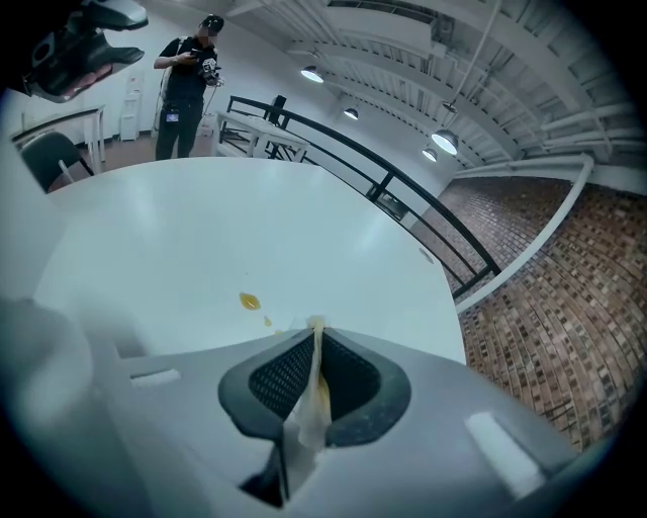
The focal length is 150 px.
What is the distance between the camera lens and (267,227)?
0.169 m

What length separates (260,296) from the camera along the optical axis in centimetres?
11.1

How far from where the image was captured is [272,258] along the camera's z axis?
143 mm

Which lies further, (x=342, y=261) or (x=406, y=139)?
(x=406, y=139)

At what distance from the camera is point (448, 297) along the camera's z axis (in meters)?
0.278

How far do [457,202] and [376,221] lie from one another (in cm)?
376.6

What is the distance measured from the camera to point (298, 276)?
143 millimetres

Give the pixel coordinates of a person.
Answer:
[186, 82]

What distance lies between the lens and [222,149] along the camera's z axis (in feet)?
5.820

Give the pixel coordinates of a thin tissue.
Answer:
(308, 405)

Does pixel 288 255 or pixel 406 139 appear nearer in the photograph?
pixel 288 255

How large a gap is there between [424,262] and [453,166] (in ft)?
18.177

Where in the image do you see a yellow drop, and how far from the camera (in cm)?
[250, 301], 10.4 cm

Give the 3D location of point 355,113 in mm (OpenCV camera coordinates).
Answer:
(962, -4036, 3404)

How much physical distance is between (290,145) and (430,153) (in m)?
4.013

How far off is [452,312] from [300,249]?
12.76 inches

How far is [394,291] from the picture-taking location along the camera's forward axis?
0.200 metres

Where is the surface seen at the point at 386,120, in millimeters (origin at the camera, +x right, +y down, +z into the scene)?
(2056, -4233, 3698)

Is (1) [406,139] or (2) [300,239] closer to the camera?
(2) [300,239]

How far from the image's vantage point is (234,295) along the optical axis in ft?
0.331
